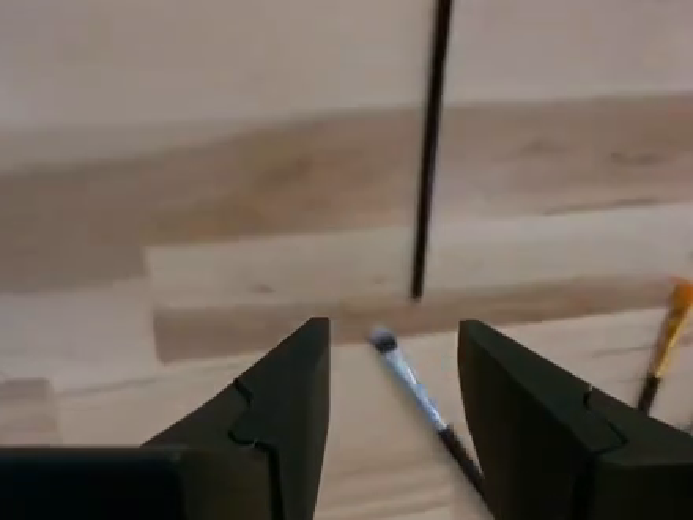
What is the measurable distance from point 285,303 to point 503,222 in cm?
9.2

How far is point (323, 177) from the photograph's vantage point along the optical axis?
0.190m

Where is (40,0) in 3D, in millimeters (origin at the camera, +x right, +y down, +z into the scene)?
(-101, -85, 165)

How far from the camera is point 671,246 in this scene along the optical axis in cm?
21.9

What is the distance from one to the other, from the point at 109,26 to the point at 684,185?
23.2 centimetres

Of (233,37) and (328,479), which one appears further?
(328,479)

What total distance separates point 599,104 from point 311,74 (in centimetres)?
11.5

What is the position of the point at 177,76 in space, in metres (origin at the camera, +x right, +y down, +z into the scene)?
(-0.059, -0.064, 0.176)

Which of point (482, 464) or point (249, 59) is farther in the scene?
point (249, 59)

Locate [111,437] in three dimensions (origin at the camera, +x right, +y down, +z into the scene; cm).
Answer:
(-9.2, 6.9, 19.7)

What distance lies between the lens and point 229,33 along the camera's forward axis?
0.576 feet

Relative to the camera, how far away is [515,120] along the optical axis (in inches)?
7.78

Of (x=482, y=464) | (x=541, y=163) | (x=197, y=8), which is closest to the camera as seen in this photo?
(x=482, y=464)

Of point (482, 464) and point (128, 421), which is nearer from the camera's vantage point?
point (482, 464)

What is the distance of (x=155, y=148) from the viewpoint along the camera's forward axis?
179 millimetres

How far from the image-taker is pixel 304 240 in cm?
19.4

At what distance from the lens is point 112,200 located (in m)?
0.180

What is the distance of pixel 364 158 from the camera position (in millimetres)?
191

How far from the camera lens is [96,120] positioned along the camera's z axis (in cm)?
17.4

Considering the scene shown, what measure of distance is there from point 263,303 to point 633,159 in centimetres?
16.1

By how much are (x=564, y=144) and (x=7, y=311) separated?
22.0 centimetres

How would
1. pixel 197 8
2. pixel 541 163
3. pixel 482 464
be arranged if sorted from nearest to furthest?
pixel 482 464, pixel 197 8, pixel 541 163

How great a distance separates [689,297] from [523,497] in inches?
7.83
